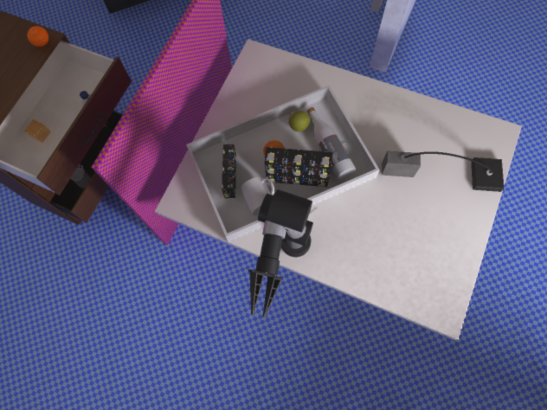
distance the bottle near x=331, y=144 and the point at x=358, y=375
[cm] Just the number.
108

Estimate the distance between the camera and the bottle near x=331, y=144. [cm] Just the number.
170

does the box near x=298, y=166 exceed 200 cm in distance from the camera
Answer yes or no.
no

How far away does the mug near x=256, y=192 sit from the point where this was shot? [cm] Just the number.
164

